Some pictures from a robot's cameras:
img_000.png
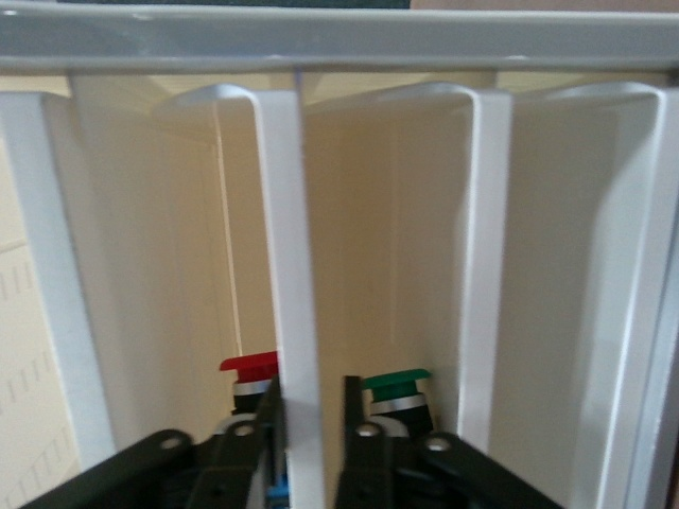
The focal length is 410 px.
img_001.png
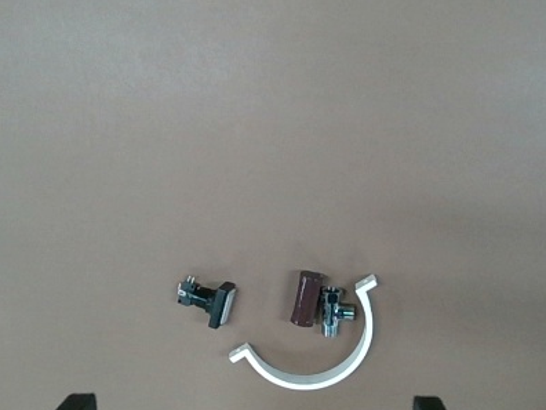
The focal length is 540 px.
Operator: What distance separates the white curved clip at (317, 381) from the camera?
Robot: 63.9 cm
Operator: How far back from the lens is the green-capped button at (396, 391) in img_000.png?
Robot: 19.7 cm
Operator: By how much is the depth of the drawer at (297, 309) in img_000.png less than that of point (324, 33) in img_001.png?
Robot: 46.2 cm
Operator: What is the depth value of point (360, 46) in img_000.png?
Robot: 10.7 cm
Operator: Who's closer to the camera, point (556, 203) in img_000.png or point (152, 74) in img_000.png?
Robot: point (152, 74) in img_000.png
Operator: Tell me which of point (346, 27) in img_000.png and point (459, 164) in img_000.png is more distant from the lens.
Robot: point (459, 164) in img_000.png
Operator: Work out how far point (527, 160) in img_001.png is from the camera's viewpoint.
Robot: 59.8 cm
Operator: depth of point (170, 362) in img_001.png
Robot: 66.0 cm
